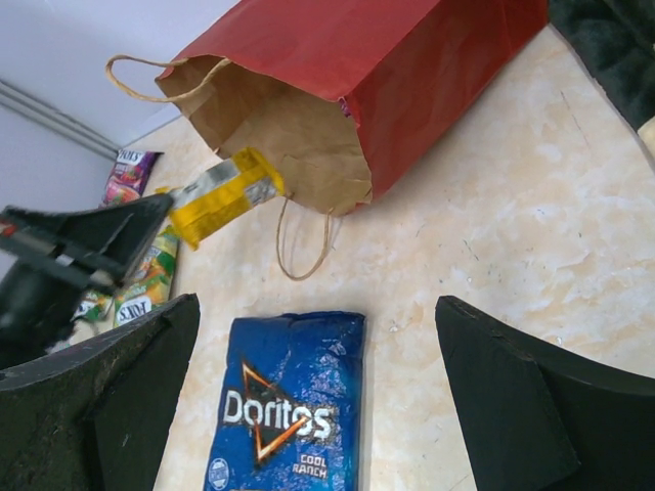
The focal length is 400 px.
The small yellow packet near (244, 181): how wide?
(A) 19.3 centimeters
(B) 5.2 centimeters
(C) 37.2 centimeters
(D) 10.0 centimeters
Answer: B
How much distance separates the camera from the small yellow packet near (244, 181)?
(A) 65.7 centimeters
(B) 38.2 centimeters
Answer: B
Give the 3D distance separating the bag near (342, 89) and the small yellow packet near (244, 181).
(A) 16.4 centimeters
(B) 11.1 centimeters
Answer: A
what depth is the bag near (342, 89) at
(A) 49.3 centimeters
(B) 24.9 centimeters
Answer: B
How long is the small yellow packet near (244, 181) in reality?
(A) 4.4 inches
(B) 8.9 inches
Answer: A
